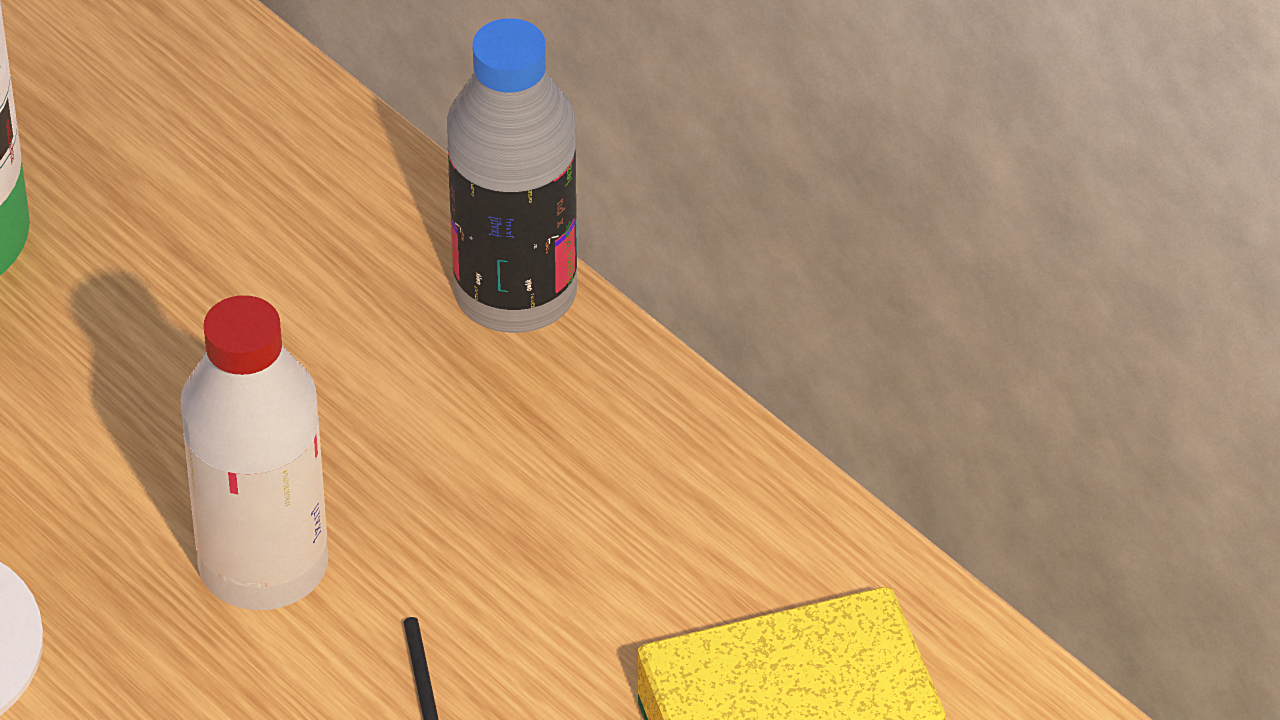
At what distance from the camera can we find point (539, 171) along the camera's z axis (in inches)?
80.13

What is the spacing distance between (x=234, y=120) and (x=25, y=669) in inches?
12.49

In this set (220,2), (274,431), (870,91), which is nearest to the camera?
(274,431)

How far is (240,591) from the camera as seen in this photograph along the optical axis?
2002 mm

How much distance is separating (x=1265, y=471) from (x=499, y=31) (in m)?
0.53

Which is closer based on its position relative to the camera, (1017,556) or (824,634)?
(824,634)

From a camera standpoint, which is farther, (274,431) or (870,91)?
(870,91)

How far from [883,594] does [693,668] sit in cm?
8.5

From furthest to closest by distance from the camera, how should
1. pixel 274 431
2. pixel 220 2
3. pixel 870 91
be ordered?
pixel 870 91
pixel 220 2
pixel 274 431

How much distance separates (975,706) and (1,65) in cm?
48.8

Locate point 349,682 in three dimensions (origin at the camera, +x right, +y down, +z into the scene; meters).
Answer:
(-0.118, 0.131, 1.986)

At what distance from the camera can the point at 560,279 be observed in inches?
82.50

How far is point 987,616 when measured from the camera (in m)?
2.01

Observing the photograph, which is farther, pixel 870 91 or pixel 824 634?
pixel 870 91

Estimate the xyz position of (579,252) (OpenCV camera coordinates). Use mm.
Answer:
(-34, -61, 2772)

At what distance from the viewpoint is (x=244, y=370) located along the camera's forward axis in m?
1.91

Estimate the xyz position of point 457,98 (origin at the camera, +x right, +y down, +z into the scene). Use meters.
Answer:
(-0.076, -0.109, 2.043)

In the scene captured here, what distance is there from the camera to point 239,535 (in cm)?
197.3

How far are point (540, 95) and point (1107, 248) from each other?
430 millimetres

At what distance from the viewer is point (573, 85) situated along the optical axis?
2.67m

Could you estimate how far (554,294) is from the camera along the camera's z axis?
2.10m

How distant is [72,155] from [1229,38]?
1.699 feet

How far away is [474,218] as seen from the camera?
206.0cm
